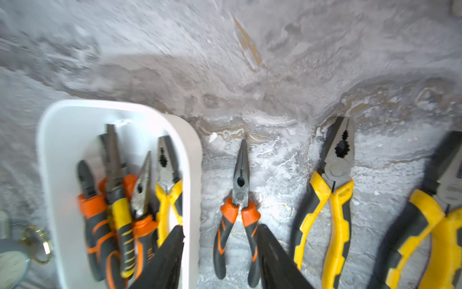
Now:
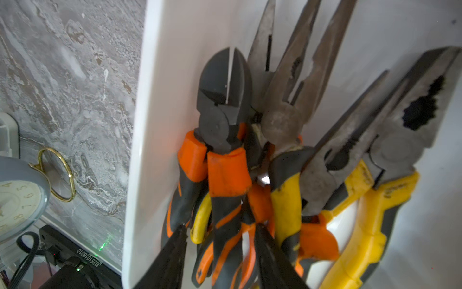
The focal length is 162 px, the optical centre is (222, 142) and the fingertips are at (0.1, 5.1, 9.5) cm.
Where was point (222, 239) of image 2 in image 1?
[96, 239]
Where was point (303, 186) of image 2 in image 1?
[132, 204]
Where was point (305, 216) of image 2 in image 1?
[138, 217]
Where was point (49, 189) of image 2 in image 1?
[31, 256]
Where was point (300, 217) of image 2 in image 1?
[129, 218]
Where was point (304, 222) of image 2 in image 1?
[139, 221]
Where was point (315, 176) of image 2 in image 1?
[135, 198]
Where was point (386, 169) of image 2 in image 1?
[167, 185]
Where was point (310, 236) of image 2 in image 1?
[138, 226]
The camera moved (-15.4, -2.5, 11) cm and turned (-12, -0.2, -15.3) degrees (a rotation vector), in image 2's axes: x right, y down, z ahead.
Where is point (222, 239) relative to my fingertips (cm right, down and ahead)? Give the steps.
Match in image 1: (96, 239)
Lens distortion: small
Corrected for the turn = (96, 239) rotated by (12, 0.2, 15.3) degrees = (91, 165)
Disparity in x = 91 - 222 = -131 px
Pixels from centre = 91 - 222 = -131 px
Depth = (focal length × move right - pixels from centre × move ahead) / disparity = (162 × (-15.4) - (-131) × 11) / (-131) = (-2494.8 - (-1441)) / (-131) = -1053.8 / (-131) = 8.0 cm
Right of the camera ≈ 0.0 cm
Down from the camera ≈ 4.5 cm
From the fingertips = (right, down, depth) - fingertips = (0.0, 4.5, 8.0) - (0.1, 5.1, 9.5) = (-0.1, -0.6, -1.5) cm
Would closing now pinch that exact spot? maybe
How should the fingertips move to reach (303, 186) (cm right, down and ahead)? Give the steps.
Match in image 1: (132, 204)
Lens distortion: small
Corrected for the turn = (132, 204) rotated by (12, 0.2, 15.3) degrees = (128, 144)
Disparity in x = 128 - 303 = -175 px
Pixels from centre = 128 - 222 = -94 px
Depth = (focal length × move right - pixels from centre × move ahead) / disparity = (162 × (-15.4) - (-94) × 11) / (-175) = (-2494.8 - (-1034)) / (-175) = -1460.8 / (-175) = 8.3 cm
Right of the camera ≈ 4.2 cm
Down from the camera ≈ 2.1 cm
From the fingertips = (right, down, depth) - fingertips = (4.2, 2.1, 8.3) - (0.1, 5.1, 9.5) = (4.1, -3.0, -1.2) cm
Would closing now pinch that exact spot? no
